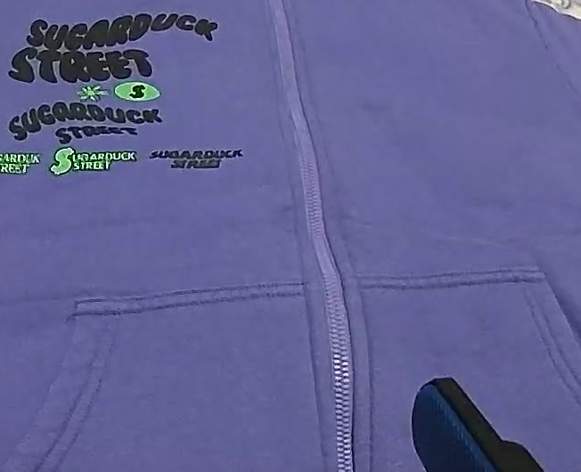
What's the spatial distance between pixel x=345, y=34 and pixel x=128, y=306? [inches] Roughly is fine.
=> About 10 inches apart.
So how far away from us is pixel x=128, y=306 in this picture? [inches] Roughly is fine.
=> Looks like 9 inches.
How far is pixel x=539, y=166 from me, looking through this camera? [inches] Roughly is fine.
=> Looks like 13 inches.
